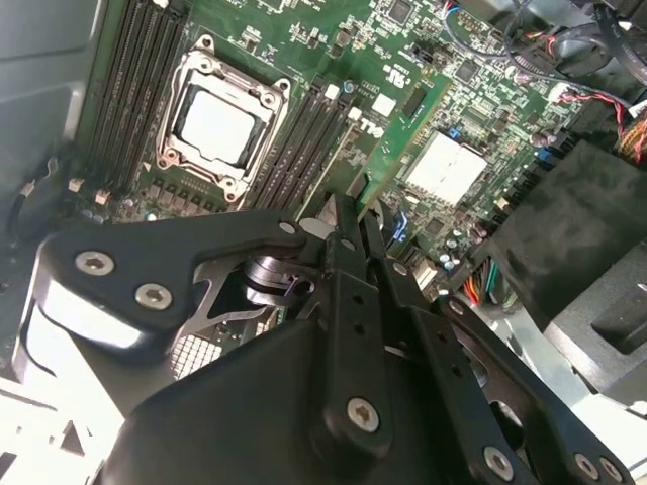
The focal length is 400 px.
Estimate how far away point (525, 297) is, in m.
0.246
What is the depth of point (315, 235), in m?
0.130
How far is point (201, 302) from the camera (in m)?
0.097
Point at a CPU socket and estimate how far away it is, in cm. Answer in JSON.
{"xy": [223, 116], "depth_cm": 27.7}
